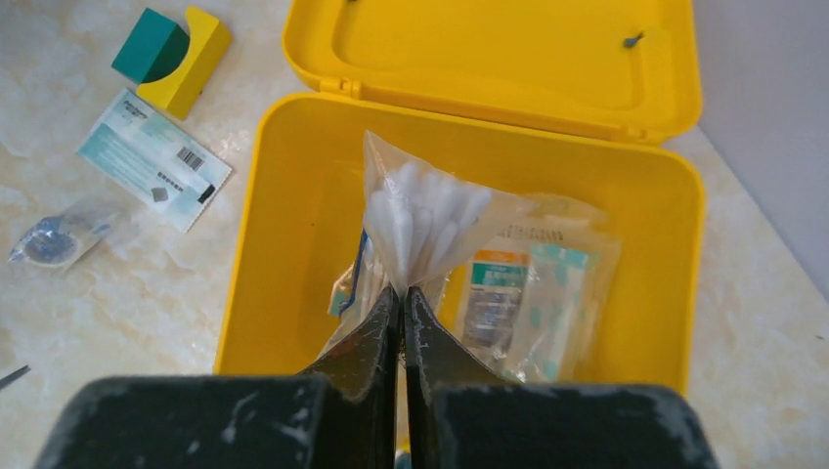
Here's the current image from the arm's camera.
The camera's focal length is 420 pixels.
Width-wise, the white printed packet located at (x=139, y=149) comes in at 2.3 inches.
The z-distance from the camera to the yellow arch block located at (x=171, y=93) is 11.5 inches.
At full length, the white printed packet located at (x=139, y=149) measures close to 4.1 inches.
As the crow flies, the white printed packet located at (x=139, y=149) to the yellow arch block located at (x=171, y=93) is 2.1 inches.
